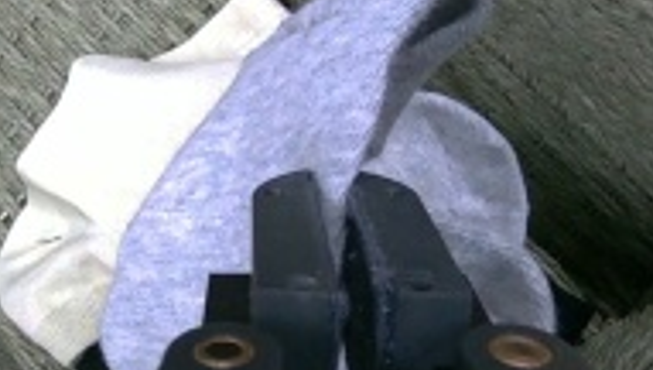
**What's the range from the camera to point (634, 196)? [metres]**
Maybe 0.273 metres.

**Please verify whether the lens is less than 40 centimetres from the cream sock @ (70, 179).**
yes

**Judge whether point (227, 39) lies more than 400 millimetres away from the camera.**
no

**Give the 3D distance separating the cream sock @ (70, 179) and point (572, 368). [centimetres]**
Just about 21.1 centimetres.

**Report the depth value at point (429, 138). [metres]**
Close to 0.232 metres.

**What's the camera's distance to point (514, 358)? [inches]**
It's roughly 2.9 inches from the lens.

